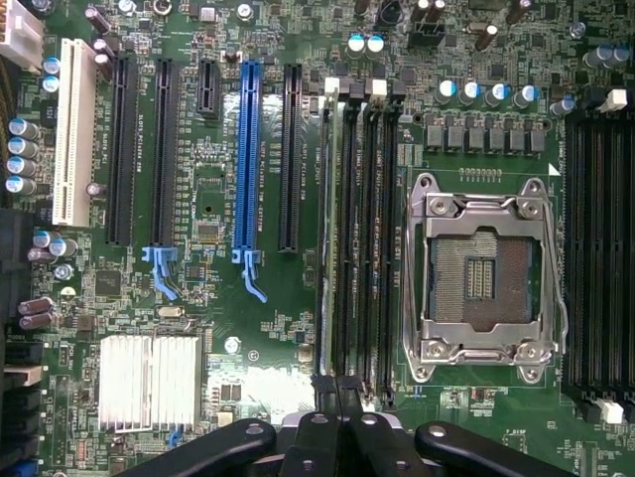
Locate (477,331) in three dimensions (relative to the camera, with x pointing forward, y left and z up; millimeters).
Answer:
(191, -79, -43)

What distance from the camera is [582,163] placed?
0.197 m

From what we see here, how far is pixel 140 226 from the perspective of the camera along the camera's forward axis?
189 mm

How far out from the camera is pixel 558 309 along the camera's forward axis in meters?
0.192

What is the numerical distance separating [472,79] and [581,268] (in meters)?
0.111

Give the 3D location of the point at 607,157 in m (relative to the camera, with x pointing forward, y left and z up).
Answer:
(0.196, -0.148, 0.043)

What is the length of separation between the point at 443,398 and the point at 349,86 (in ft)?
0.513

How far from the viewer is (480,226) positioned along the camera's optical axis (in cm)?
19.0

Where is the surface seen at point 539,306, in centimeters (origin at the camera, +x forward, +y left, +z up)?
(19.3, -11.1, -3.2)

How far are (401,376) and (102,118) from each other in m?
0.194

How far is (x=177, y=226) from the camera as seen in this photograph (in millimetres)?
191

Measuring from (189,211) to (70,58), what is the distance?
3.41 inches

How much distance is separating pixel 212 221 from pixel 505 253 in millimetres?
145

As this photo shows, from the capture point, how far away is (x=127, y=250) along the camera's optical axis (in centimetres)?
19.0

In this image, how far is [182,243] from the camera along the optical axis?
0.625 ft

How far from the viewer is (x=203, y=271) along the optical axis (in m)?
0.190

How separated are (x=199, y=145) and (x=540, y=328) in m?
0.190

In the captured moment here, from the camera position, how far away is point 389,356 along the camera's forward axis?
190 millimetres
